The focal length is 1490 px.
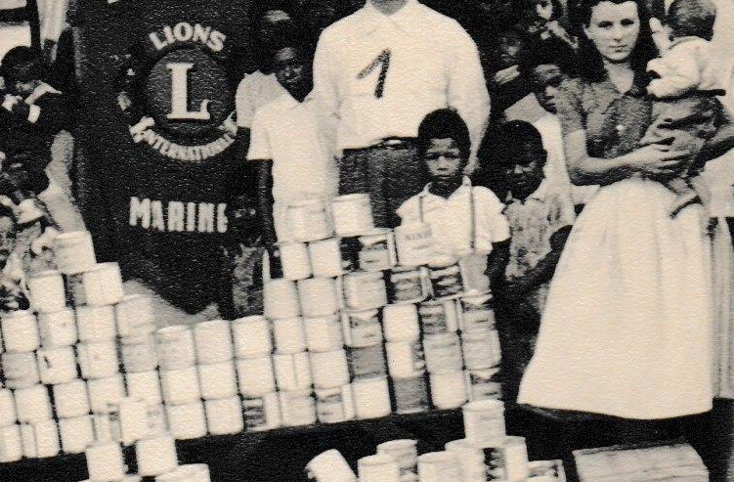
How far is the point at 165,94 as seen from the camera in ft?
24.1

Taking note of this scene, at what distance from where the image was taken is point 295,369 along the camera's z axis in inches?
235

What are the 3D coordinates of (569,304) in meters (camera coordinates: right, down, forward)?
(0.75, 0.24, 5.58)

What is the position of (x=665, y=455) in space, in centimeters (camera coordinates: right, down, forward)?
(107, 77, 544)

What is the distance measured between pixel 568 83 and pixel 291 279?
134cm

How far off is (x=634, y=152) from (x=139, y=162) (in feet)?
9.20

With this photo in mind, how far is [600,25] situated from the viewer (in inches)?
216

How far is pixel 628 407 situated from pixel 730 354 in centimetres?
53

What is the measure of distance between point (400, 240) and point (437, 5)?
234cm

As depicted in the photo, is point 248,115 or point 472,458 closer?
point 472,458

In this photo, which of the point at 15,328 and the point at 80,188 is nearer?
the point at 15,328

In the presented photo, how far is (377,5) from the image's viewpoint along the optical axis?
21.2 feet

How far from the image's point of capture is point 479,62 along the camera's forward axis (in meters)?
6.75

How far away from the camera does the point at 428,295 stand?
602 centimetres

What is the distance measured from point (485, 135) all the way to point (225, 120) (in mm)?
1413

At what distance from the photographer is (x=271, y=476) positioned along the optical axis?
639 cm

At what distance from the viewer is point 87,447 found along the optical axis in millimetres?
5669

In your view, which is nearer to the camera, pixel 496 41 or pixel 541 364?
pixel 541 364

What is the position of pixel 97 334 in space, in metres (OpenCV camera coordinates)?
(-1.08, 0.38, 5.89)

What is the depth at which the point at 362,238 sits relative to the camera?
19.8 feet

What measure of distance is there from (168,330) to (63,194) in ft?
4.96
